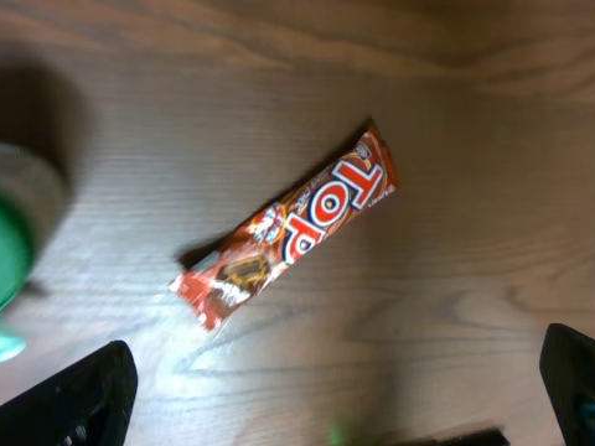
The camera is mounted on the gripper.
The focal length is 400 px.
Q: farther from camera: the surface at x=438, y=373 than the surface at x=482, y=135?
A: yes
Q: Given the surface at x=282, y=212 and the surface at x=563, y=408, return the one closer to the camera.
A: the surface at x=563, y=408
Q: quick q: the surface at x=193, y=135 farther from cam than the surface at x=538, y=315?
A: no
Q: How far would I have to move to get from the surface at x=77, y=285 to the surface at x=193, y=135 in a straight line?
A: 12.4 centimetres
Q: Along the viewing direction, how far away is the surface at x=77, y=285?
A: 27.1 centimetres
Q: How far would I have to move to get from the surface at x=538, y=315 to the surface at x=563, y=408 in a straight line?
A: 38.9 centimetres
Q: Between the surface at x=282, y=212 and the surface at x=482, y=135, how far is it?
A: 17.5 centimetres
